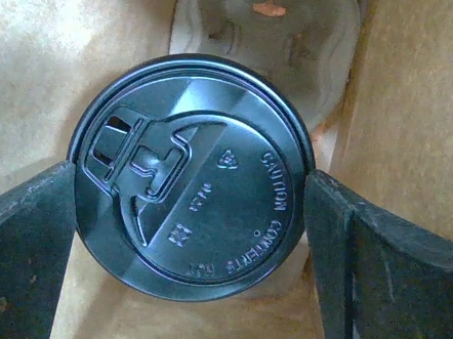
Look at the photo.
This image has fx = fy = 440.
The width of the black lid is 76 mm.
